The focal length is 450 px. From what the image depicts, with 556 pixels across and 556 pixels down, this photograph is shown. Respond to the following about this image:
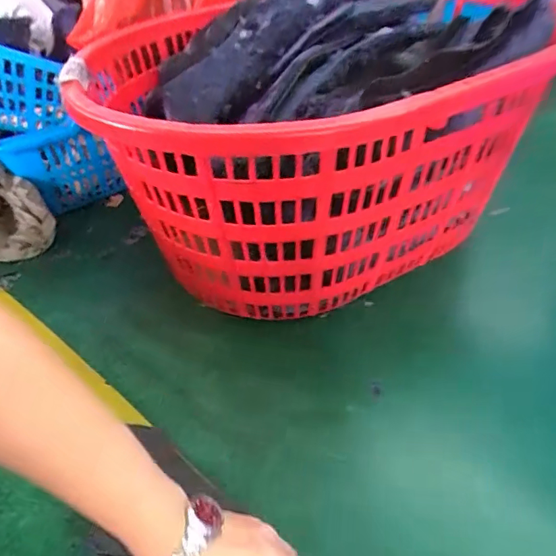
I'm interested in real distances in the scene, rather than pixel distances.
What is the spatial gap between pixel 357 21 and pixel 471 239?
1.237 ft

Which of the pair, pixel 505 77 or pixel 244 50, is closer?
pixel 505 77

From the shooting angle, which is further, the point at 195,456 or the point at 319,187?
the point at 195,456

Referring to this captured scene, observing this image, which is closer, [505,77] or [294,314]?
[505,77]

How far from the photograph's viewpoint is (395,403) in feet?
1.676

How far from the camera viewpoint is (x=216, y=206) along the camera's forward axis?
44.3 centimetres

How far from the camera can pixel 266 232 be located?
459mm

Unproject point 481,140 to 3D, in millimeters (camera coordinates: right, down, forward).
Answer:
(217, -148, 487)

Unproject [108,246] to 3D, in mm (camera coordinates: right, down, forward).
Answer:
(-287, -53, 744)

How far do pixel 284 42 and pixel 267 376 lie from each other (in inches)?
16.00

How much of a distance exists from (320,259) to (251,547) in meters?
0.292

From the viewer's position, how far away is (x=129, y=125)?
37.9 cm

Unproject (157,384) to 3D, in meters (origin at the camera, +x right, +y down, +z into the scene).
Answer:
(-0.149, 0.131, 0.550)

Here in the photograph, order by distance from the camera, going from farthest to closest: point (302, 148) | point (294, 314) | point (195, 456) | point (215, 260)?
point (294, 314)
point (215, 260)
point (195, 456)
point (302, 148)

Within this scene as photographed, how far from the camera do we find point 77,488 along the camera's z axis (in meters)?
0.270

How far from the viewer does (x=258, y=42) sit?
0.557m

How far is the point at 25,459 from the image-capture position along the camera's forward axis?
0.862 ft

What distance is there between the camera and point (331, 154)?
0.386m

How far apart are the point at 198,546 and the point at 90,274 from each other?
19.67 inches

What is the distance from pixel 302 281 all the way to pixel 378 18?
0.318 meters

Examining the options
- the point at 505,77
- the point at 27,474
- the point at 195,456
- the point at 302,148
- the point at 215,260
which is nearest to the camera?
the point at 27,474

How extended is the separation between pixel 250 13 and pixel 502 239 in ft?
1.633

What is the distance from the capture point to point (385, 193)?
0.461 metres
